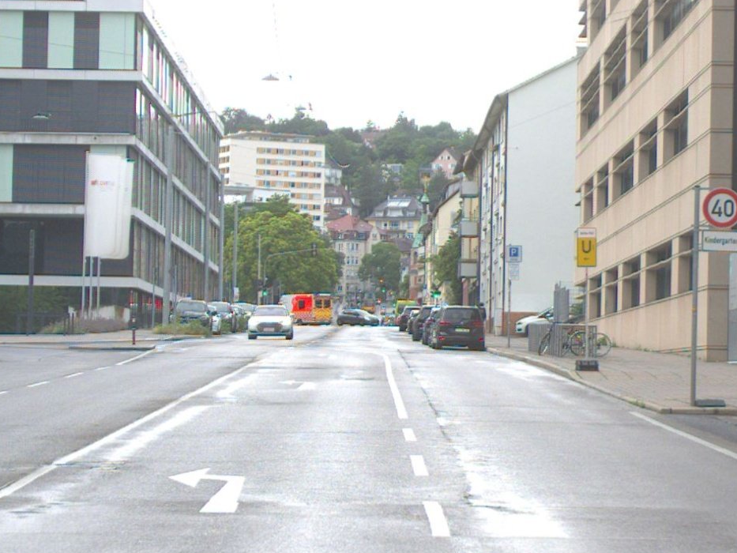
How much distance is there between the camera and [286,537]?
17107 mm

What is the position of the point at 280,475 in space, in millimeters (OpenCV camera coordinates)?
(-748, 1679, 22921)

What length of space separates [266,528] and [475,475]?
5.63 meters

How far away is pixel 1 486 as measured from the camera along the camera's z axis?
70.6ft

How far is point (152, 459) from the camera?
25237mm

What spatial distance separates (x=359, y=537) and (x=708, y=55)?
63.9 metres

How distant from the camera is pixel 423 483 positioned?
22.0 m

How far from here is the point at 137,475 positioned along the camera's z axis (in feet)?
74.6

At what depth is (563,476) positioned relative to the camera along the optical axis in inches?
922

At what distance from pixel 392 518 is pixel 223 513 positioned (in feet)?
4.21

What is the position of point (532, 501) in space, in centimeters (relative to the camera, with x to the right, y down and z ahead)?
(125, 169, 2050)

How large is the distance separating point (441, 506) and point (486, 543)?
2888 millimetres

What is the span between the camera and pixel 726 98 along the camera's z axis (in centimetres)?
7537

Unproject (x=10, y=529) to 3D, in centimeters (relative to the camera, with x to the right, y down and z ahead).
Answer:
(-231, 162, 1741)

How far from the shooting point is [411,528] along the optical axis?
18.0 m

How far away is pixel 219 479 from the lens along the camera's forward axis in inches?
890
